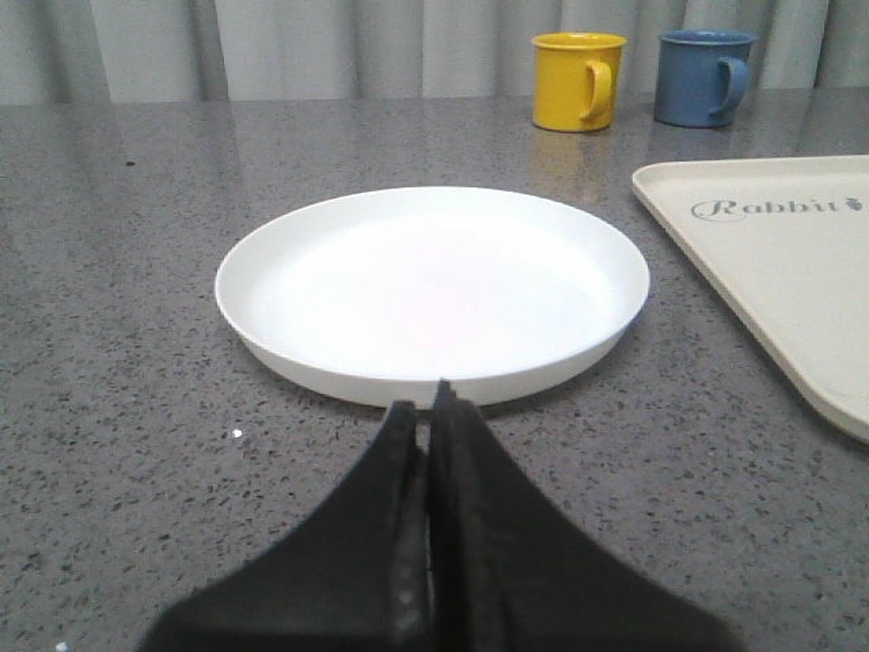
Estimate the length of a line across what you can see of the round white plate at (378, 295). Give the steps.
Physical size ~ 17.0 cm
Edges: (216, 297), (645, 297)
Size in the image = 645 - 216 = 429 px
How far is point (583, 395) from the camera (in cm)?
23.9
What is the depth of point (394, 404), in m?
0.119
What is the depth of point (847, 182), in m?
0.422
